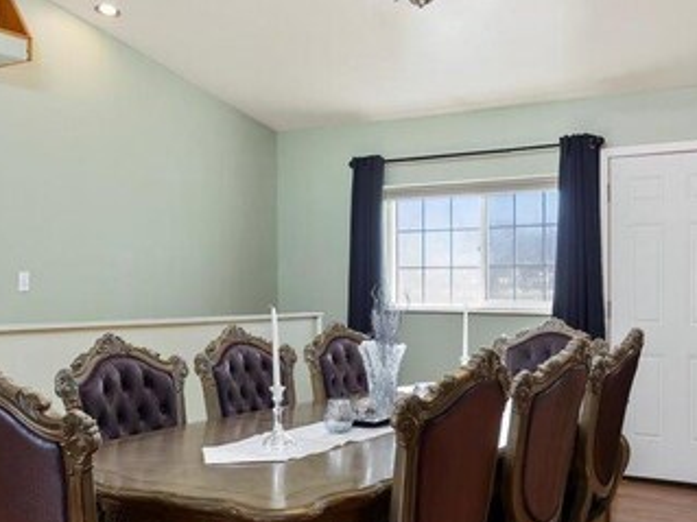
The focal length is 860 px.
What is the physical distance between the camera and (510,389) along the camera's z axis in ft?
8.11

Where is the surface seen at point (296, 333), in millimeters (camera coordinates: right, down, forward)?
(-342, 473, 5575)

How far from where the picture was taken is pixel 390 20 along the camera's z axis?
4883mm

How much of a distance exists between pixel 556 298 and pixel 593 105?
1241mm

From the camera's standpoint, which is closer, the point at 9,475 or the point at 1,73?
the point at 9,475

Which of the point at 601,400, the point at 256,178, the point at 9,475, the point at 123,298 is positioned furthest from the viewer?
the point at 256,178

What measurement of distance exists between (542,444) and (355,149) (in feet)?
13.6

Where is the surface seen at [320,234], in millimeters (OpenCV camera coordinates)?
(-220, -200, 6621)

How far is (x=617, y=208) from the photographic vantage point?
5.40 meters

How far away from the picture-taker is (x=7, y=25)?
4.84m

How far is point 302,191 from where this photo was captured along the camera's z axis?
22.0ft

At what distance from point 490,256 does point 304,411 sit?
2.94 metres

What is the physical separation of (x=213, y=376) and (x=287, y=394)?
62 centimetres

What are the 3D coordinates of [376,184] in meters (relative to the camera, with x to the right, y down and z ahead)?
(0.20, -0.55, 6.18)

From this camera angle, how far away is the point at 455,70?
5.36m

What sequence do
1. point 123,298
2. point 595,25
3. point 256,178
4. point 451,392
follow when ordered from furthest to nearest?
point 256,178 > point 123,298 > point 595,25 > point 451,392

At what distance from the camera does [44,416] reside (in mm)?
1670

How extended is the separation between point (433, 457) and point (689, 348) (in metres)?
3.62

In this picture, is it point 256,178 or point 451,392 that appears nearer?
point 451,392

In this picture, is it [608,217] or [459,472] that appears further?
[608,217]

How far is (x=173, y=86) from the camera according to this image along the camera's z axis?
603cm

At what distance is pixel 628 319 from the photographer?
536cm

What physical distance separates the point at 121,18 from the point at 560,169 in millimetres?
2894
